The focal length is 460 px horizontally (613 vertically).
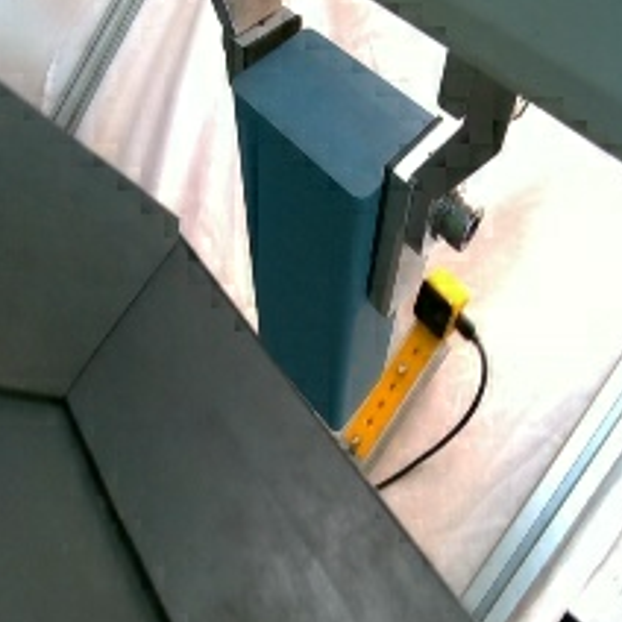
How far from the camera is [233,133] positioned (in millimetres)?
752

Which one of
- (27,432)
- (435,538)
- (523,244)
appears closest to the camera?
(27,432)

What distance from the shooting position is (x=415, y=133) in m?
0.12

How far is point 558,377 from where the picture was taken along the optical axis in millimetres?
497

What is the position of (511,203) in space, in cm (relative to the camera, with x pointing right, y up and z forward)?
(24.1, 9.7, 55.7)

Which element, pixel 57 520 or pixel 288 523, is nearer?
pixel 57 520

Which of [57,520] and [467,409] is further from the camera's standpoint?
[467,409]

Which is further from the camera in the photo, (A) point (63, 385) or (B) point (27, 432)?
(A) point (63, 385)

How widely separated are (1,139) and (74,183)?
2.99 inches

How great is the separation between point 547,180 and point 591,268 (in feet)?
0.31

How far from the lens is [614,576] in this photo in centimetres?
40.9

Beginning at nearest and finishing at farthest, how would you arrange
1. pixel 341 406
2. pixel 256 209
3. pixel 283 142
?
pixel 283 142 < pixel 256 209 < pixel 341 406

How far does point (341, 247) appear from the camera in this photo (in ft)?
0.40

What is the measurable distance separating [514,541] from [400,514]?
0.12m

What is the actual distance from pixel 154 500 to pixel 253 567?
0.330 ft

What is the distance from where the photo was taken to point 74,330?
0.46 metres

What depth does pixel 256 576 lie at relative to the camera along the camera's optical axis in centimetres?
38.6

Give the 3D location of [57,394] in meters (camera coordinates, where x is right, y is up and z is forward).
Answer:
(-0.250, -0.062, 0.442)

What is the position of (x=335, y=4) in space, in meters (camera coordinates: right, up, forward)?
(0.040, 0.376, 0.749)

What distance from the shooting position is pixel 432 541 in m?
0.51

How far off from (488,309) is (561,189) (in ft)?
0.45

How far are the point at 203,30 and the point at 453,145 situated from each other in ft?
2.73

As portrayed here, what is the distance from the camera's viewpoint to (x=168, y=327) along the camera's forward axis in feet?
1.71
